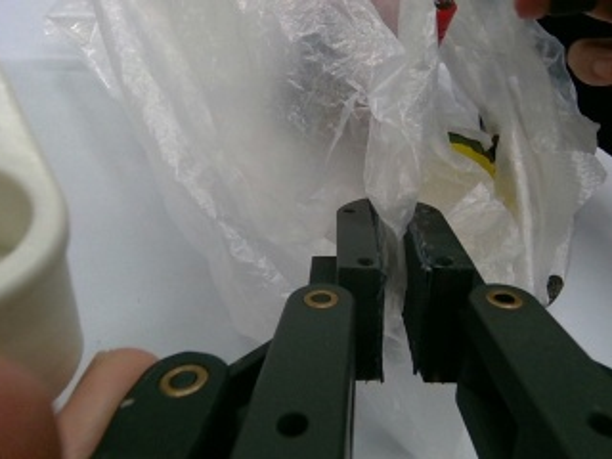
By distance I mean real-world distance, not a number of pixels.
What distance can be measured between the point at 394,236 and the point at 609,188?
24.2cm

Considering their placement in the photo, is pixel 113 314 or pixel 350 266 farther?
pixel 113 314

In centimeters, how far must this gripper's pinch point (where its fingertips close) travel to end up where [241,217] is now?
5.3

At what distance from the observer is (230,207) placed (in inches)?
5.76

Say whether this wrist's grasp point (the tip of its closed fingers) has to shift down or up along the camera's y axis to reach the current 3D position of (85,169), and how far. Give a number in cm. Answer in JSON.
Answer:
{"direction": "up", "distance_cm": 2.9}

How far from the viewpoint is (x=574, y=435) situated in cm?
4.4

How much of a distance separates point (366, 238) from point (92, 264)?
0.293 feet

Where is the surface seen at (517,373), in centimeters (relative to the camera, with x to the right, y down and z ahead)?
(2.9, 2.0, 5.4)

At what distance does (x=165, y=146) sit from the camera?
15.8 cm

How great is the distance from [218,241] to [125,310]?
0.108ft

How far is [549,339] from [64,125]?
0.180 metres

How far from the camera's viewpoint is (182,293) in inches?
5.28

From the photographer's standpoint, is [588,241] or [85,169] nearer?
[85,169]

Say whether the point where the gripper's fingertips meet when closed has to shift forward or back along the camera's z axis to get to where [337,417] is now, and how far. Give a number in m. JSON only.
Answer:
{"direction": "back", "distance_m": 0.062}

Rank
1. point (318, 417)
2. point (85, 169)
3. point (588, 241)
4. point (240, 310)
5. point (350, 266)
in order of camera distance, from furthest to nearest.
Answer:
point (588, 241) > point (85, 169) > point (240, 310) > point (350, 266) > point (318, 417)

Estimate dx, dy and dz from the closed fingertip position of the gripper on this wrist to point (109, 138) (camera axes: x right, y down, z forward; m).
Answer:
(-0.097, -0.043, 0.059)

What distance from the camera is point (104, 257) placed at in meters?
0.136

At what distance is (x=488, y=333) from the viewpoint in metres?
0.063

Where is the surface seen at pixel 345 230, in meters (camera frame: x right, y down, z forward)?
(0.009, 0.000, 0.096)

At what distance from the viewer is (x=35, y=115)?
0.556 feet

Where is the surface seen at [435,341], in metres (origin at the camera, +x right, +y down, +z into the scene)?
(0.025, 0.022, 0.078)

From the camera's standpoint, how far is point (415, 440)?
0.342ft

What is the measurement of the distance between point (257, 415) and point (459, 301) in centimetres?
4.4

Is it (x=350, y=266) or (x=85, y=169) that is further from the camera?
(x=85, y=169)

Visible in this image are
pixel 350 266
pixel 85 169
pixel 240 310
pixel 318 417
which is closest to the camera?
pixel 318 417

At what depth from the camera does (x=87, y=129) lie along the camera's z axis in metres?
0.171
